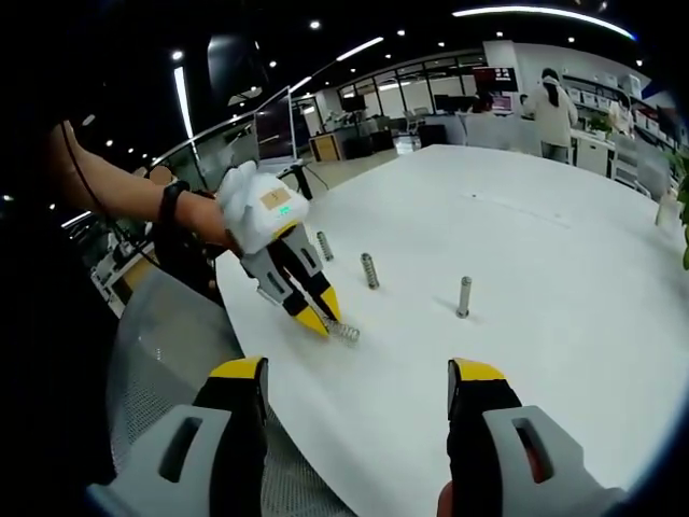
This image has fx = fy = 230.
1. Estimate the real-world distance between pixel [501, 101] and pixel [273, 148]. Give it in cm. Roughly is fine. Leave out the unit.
315
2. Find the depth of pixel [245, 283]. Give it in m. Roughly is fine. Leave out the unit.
0.44
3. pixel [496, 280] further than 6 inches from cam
Yep.
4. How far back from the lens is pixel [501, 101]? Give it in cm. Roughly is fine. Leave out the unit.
198
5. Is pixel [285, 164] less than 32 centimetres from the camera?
Nope.
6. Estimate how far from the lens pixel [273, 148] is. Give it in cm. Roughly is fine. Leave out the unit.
68
